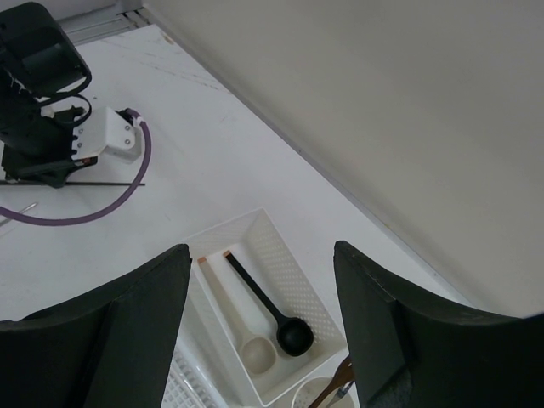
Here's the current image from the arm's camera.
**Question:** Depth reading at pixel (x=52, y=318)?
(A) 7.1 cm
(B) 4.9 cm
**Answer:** A

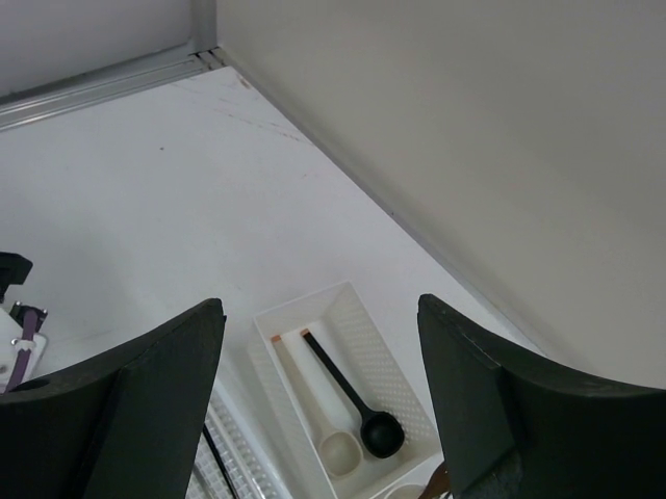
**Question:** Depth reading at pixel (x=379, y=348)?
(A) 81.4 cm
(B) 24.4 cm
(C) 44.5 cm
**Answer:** C

